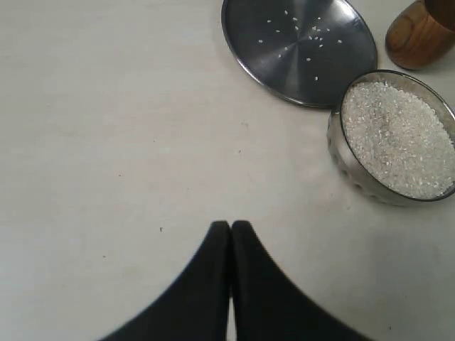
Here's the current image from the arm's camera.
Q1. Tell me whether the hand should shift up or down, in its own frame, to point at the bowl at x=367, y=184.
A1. down

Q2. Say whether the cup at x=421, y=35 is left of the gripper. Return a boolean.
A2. False

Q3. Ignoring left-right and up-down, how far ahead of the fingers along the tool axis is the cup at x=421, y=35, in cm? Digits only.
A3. 33.0

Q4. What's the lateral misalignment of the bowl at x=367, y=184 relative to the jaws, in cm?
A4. 12.6 to the right

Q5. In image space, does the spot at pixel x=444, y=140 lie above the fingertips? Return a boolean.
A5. True

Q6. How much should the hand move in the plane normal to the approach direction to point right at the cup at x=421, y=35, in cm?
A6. 22.4 to the right and 5.7 up

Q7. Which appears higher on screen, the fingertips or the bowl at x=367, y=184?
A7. The bowl at x=367, y=184

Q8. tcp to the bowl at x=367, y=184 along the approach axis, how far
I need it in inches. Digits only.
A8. 7.4

